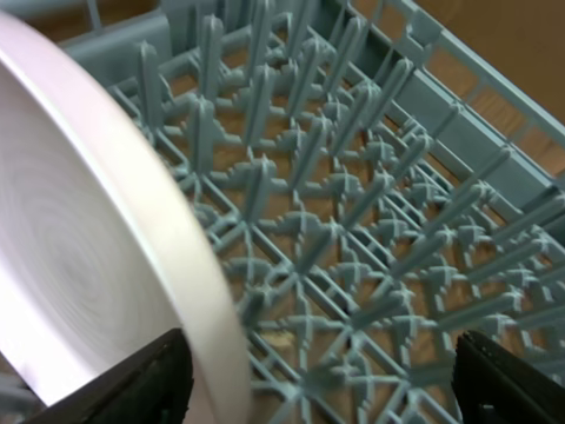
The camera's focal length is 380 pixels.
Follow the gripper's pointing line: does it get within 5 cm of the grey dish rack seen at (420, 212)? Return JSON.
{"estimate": false}
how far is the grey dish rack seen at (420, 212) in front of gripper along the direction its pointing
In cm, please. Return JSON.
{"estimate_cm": 23.1}
